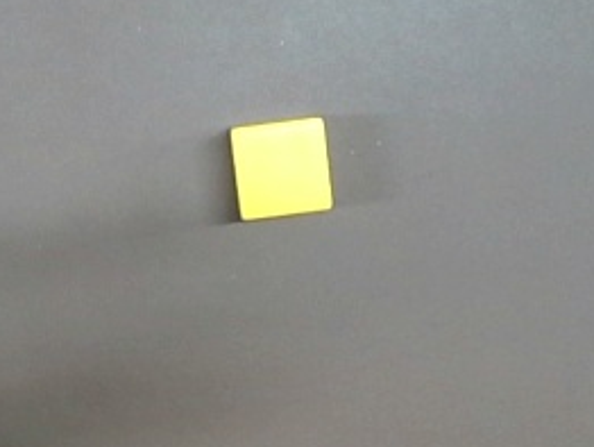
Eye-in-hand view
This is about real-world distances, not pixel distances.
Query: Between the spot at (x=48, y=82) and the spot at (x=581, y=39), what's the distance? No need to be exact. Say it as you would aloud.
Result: three hundred nine millimetres
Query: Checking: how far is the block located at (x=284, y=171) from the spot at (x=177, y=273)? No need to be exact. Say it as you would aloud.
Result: ninety-one millimetres
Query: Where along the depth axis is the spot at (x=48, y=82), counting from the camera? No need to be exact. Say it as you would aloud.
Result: five hundred eight millimetres
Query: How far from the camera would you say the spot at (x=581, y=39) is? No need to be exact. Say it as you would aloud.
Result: five hundred thirty millimetres
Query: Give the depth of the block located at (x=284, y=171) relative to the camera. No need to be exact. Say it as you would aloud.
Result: five hundred eight millimetres
